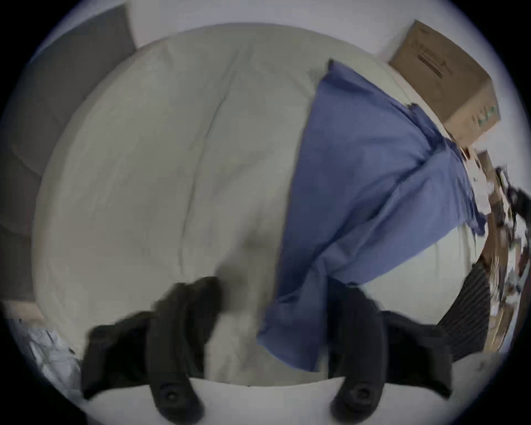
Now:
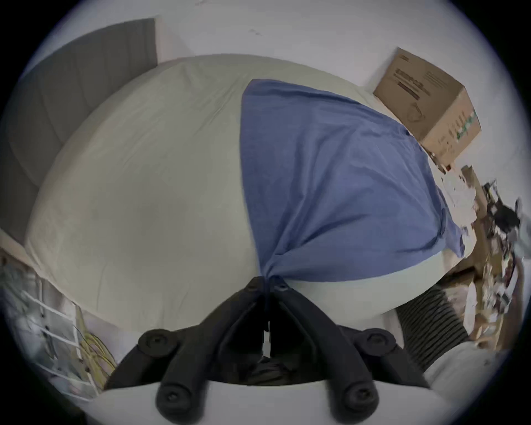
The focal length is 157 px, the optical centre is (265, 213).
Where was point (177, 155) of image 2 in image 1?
[159, 204]
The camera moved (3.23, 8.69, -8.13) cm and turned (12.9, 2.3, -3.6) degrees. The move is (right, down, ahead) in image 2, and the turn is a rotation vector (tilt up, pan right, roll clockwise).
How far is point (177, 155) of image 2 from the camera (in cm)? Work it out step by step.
In image 1: (159, 204)
Lens distortion: too large to triangulate
Depth ≈ 17.9 cm
